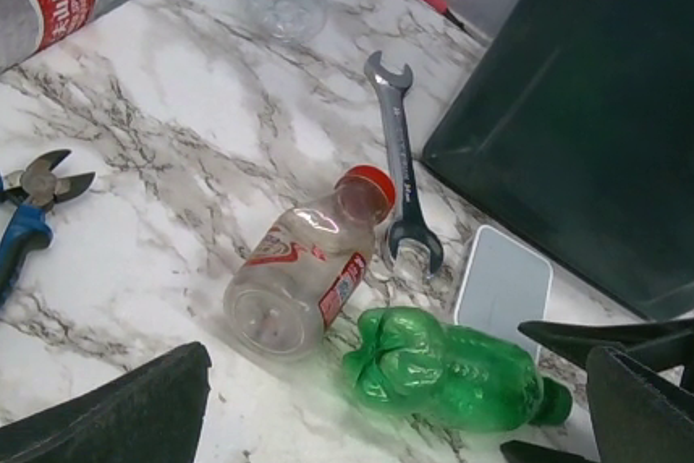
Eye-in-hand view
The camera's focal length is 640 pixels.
Can you tell how far the green bottle is from the camera (centimeters)? -> Around 36.8 centimeters.
Can you tell how far the wrench is from the camera (centimeters)? -> Around 46.2 centimeters.
Based on this photo, what's the distance between the green bottle @ 458,378 and the wrench @ 408,229 (centimeters)? -> approx 13.7 centimeters
How wide do my fingers need to spread to hold the green bottle (centimeters)? -> It's about 6.0 centimeters across.
